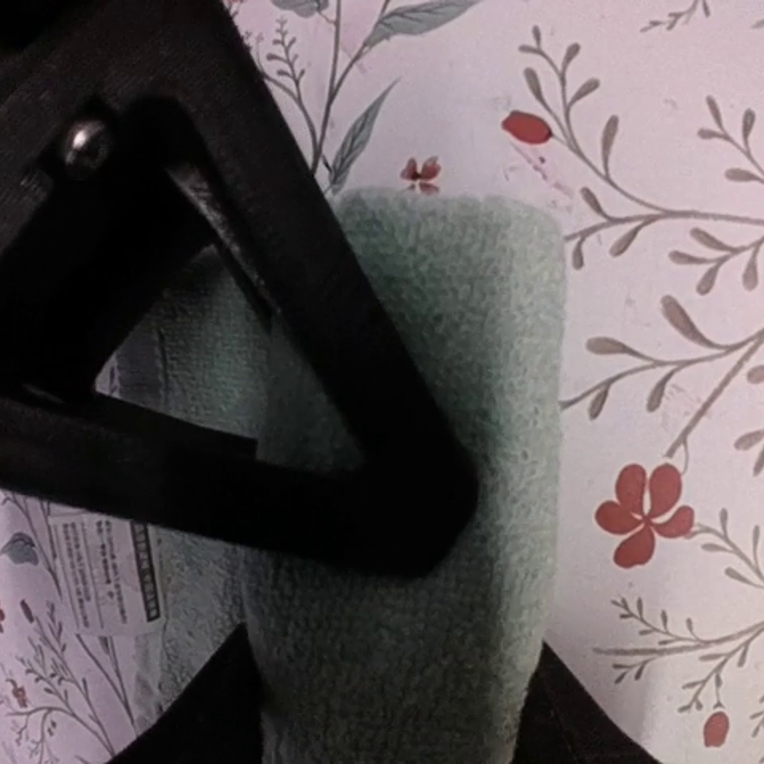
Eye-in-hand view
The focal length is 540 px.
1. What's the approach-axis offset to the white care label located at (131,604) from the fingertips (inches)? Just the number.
1.1
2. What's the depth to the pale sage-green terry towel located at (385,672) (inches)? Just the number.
3.1
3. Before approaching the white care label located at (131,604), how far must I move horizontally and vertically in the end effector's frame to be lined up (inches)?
left by 2.8, down by 1.1
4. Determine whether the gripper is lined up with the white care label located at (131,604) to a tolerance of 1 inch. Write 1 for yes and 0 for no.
0
